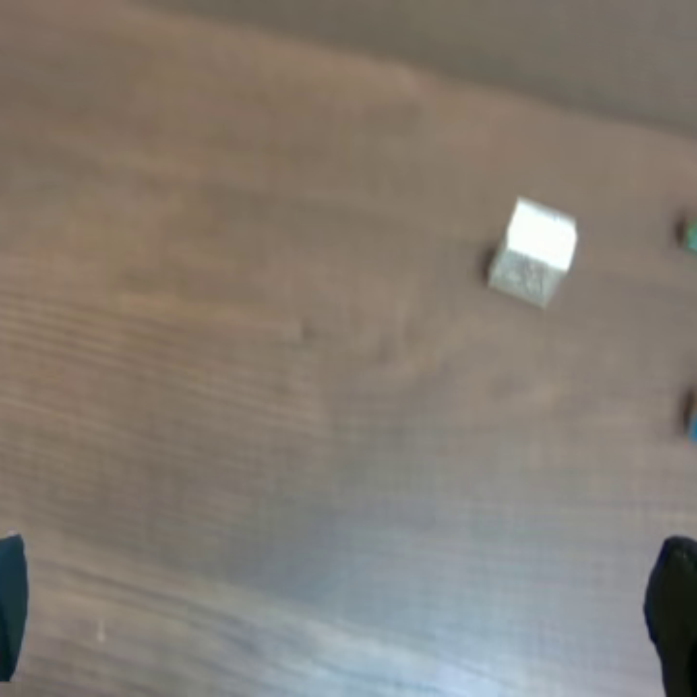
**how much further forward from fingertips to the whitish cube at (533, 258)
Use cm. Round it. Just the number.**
22

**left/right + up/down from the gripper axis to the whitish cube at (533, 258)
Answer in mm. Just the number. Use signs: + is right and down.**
(105, 21)

